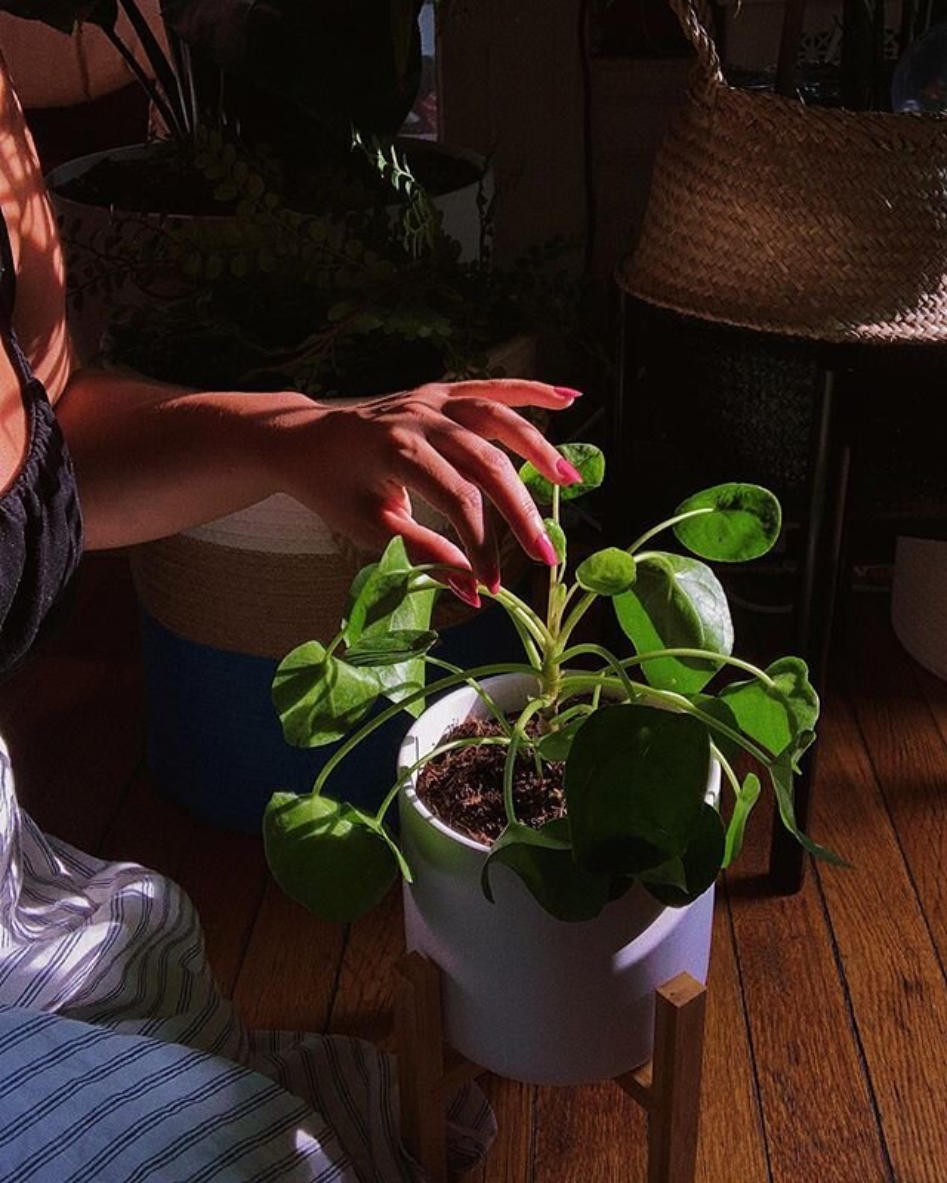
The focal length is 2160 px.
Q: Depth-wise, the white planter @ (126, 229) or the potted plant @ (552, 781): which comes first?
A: the potted plant
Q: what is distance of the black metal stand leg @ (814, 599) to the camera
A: ~160.3cm
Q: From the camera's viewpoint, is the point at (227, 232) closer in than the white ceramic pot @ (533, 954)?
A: no
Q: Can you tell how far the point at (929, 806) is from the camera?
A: ~184.6cm
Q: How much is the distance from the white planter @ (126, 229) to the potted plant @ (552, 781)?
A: ~73.7cm
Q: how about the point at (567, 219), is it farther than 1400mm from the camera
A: yes
